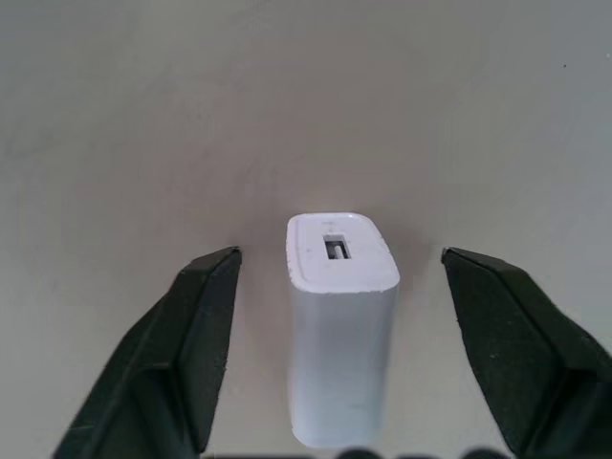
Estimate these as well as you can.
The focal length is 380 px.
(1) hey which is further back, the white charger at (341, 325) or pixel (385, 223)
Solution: Pixel (385, 223) lies farther out.
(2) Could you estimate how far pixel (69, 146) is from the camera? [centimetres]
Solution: 9 cm or so.
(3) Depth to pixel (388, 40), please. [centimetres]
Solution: Its depth is about 9 cm.
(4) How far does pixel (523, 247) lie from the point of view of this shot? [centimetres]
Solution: Estimated at 12 cm.
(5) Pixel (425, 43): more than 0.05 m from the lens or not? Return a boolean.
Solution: True
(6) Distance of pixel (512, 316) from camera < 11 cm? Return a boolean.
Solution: True
